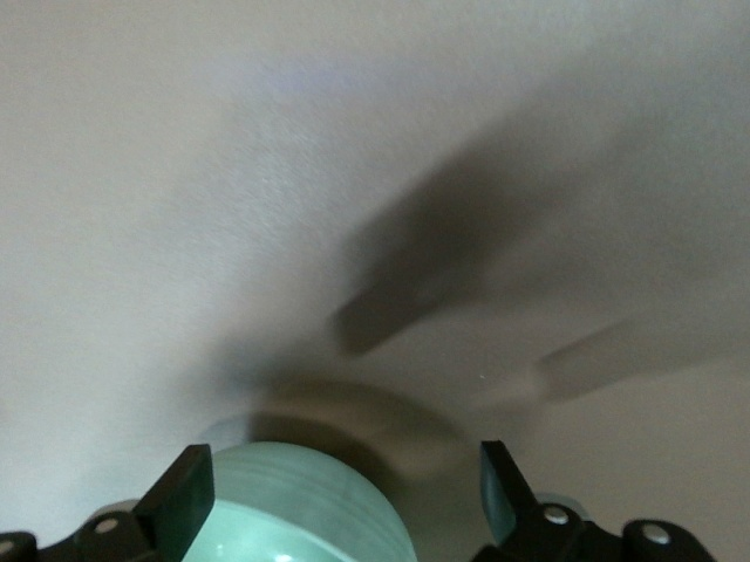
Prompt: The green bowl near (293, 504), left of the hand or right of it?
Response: left

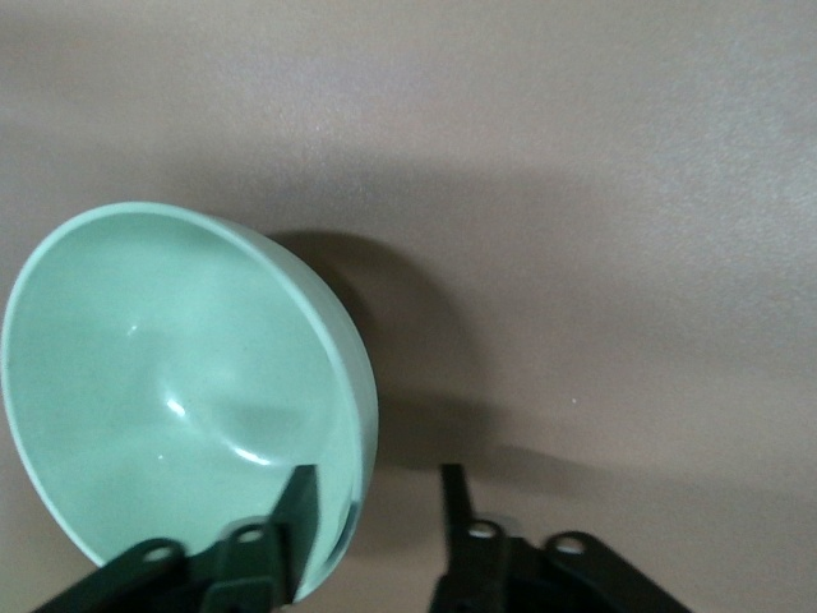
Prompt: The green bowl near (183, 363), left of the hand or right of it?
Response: left

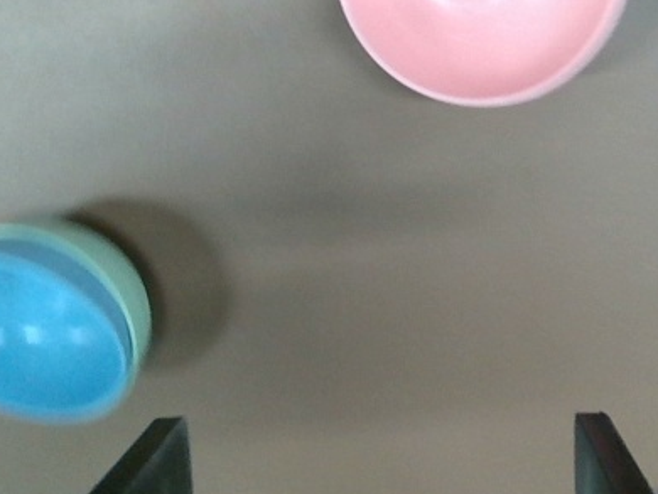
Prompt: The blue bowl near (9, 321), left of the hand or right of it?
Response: left

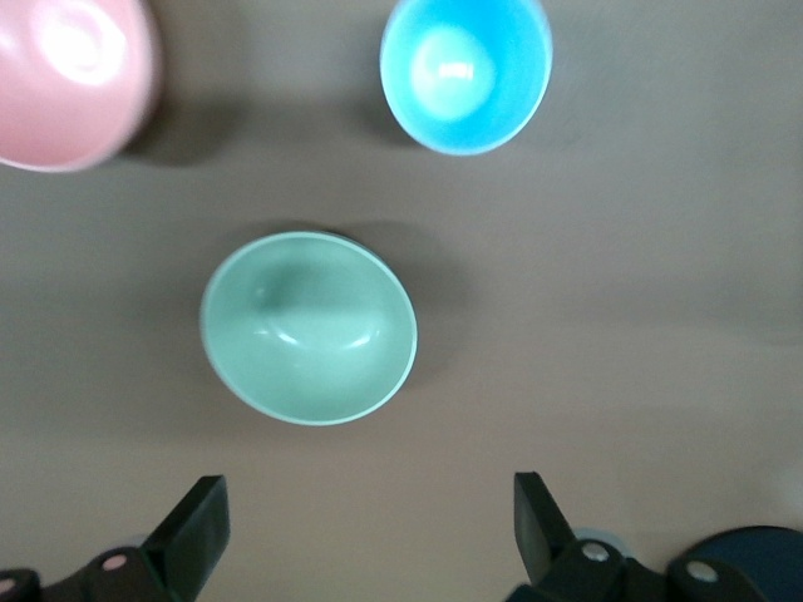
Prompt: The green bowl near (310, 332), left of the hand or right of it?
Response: left

